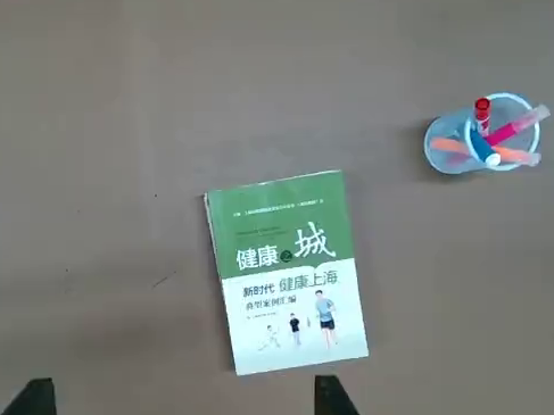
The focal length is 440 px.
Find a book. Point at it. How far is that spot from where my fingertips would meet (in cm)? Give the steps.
Where the fingertips would meet: pixel (188, 379), depth ≈ 15.6 cm
Book: pixel (281, 233), depth ≈ 55.7 cm
Ahead = object depth − fingertip depth = 55.7 − 15.6 = 40.1 cm
Right of the fingertips ≈ 9.5 cm
Down from the fingertips ≈ -4.3 cm
Total distance = √(ahead² + right² + down²) = √(40.1² + 9.5² + (-4.3)²) = 41.4 cm
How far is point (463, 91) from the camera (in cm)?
60.6
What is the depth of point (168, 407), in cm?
60.0
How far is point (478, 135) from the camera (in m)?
0.532
